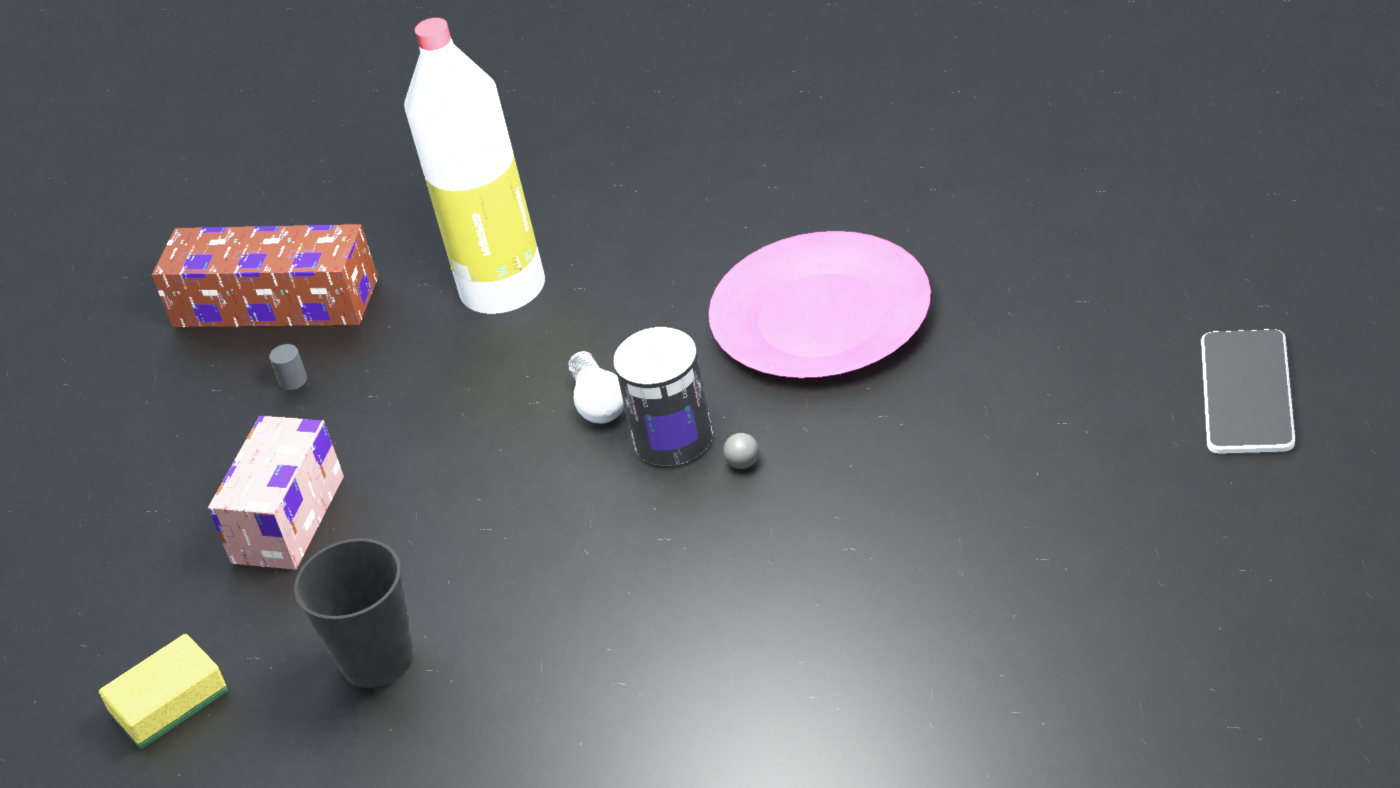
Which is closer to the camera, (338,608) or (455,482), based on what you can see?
(338,608)

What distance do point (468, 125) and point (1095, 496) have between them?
2.202 ft

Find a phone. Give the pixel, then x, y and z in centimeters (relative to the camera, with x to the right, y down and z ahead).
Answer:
(1247, 392), at (48.4, -0.1, 209.9)

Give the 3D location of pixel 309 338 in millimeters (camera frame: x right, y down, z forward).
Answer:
(-391, -56, 2374)

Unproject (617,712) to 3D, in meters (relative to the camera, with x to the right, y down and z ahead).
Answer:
(-0.068, 0.262, 1.950)

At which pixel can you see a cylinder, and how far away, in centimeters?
[288,367], 230.0 centimeters

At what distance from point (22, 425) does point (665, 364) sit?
0.688m

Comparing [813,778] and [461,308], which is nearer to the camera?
[813,778]

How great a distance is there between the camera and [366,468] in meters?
2.218

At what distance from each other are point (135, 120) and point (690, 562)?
40.24 inches

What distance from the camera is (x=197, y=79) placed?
9.054 feet

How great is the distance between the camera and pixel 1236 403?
6.859 feet

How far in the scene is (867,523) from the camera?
6.773 feet

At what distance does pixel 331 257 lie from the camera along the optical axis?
2.348 metres

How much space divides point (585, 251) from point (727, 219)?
0.485ft

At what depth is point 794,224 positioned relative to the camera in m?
2.387

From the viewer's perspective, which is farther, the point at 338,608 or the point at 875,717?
the point at 338,608

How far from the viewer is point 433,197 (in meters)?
2.284

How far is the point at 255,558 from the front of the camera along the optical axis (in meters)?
2.136
